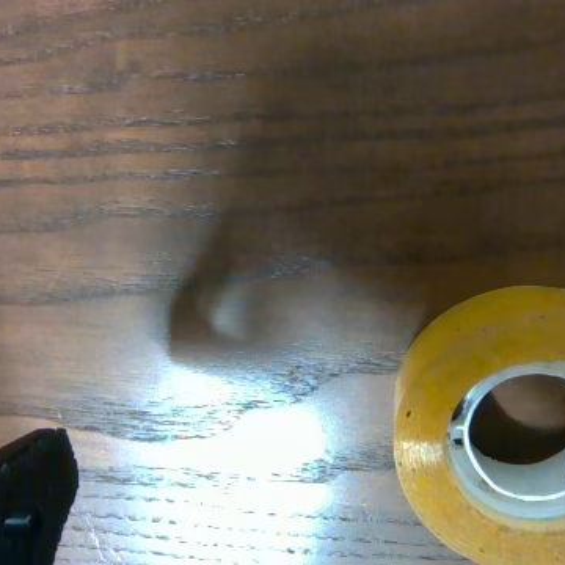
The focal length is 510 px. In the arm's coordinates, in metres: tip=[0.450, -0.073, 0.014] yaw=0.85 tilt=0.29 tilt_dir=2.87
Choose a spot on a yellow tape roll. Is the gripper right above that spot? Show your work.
Yellow tape roll: pixel (521, 327)
Going straight down, the gripper lands at: (331, 410)
Gap right in the picture ≈ 0.036 m
Gap up in the picture ≈ 0.027 m
Picture right, in the arm's axes = (cos(yaw), sin(yaw)) = (cos(0.85), sin(0.85)) = (0.660, 0.751)
Picture up, in the arm's axes = (-sin(yaw), cos(yaw)) = (-0.751, 0.660)
Move = gap right × picture right + gap up × picture up = 0.036 × (0.660, 0.751) + 0.027 × (-0.751, 0.660) = (0.003, 0.045) m
Target = tip + move = (0.450, -0.073) + (0.003, 0.045) = (0.453, -0.028) m
Distance to move = √(0.003² + 0.045²) = 0.045 m
Lined up (within 0.02 m)? 0.045 ≥ 0.02, so no
